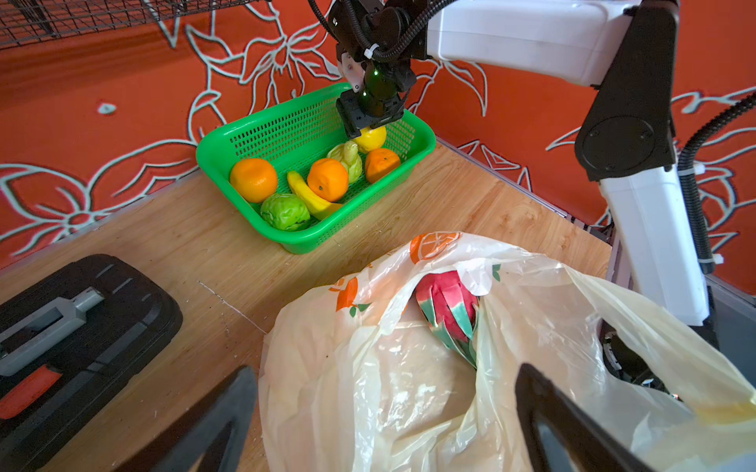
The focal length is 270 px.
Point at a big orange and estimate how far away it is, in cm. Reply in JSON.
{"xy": [329, 176], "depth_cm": 45.4}
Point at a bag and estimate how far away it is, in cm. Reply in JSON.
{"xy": [437, 413], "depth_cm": 33.7}
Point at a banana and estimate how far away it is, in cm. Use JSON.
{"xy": [321, 209], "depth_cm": 45.6}
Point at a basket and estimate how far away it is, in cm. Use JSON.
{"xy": [289, 135], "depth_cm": 53.6}
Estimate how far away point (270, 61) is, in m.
0.543
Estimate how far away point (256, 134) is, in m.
0.482
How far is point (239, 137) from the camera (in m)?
0.466
